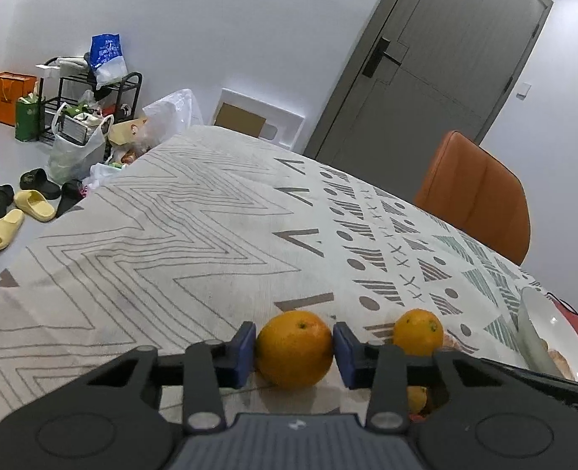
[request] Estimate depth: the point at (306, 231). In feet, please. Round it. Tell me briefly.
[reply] Maybe 1 ft.
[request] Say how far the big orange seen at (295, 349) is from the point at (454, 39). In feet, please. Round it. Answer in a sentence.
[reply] I'd say 6 ft.
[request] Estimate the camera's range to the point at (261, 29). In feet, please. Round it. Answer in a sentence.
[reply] It's 4 ft away.
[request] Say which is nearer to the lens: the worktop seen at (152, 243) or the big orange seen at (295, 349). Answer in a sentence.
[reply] That would be the big orange.
